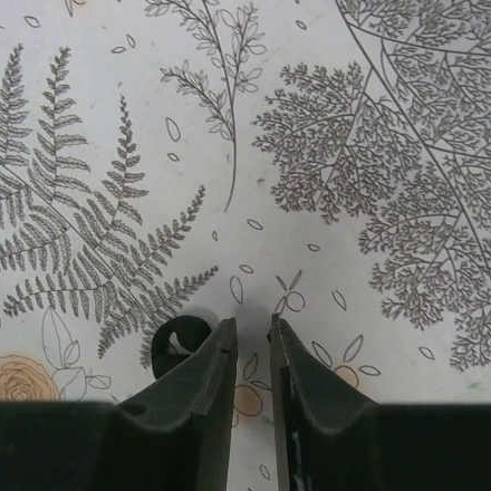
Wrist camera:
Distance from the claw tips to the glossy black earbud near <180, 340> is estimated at 2.8 centimetres.
